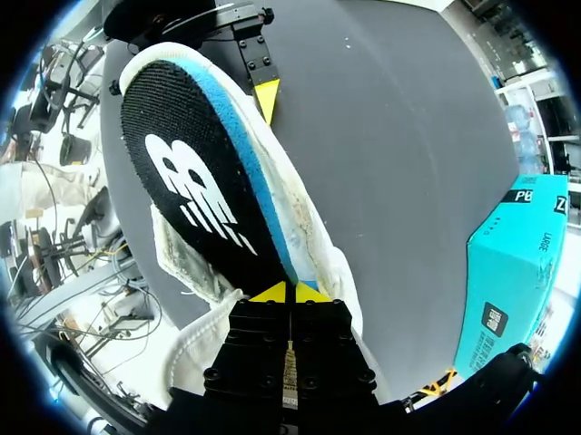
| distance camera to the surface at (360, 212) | 0.18 m |
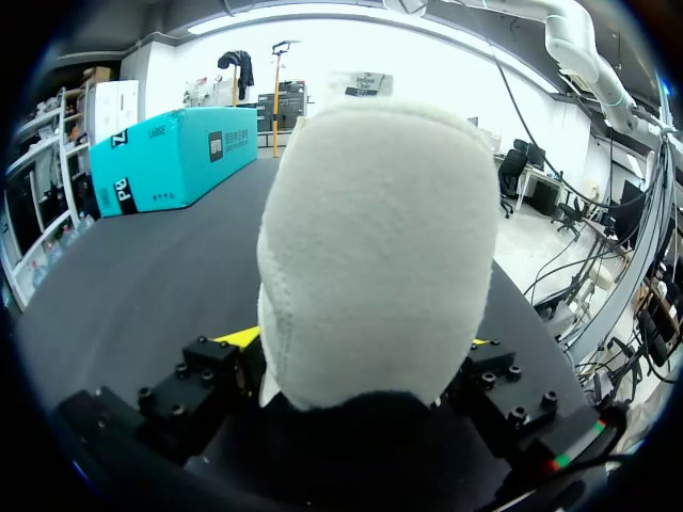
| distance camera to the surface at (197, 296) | 0.14 m |
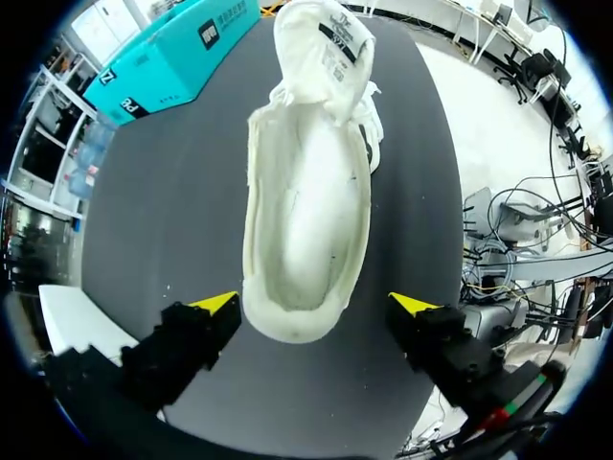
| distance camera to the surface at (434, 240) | 0.19 m |
